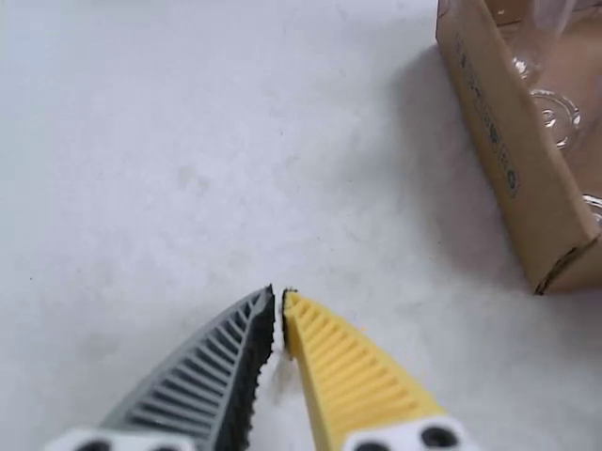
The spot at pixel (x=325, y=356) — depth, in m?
0.104 meters, roughly.

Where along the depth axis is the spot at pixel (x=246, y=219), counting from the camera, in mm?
201 millimeters, roughly.

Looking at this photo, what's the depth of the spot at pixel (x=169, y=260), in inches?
It's about 7.8 inches away.

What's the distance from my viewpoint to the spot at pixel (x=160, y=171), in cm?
The depth is 22.3 centimeters.

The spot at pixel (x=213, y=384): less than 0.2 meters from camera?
yep

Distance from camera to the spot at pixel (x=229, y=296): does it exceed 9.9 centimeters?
yep

